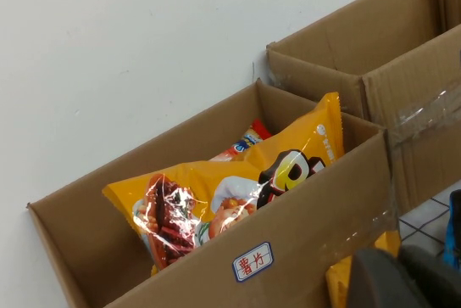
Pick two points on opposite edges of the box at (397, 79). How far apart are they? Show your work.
Actual span ≈ 25.4 cm
Edges: (356, 1), (452, 182)
Apparent span = √((452 − 356)² + (182 − 1)²) = 205 px
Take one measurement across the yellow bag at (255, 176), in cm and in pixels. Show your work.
Actual span ≈ 21.5 cm
Edges: (133, 227), (341, 141)
Apparent span = √((341 − 133)² + (227 − 141)²) = 225 px
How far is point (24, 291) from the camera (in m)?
0.596
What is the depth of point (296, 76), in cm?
58.4
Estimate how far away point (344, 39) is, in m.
0.668
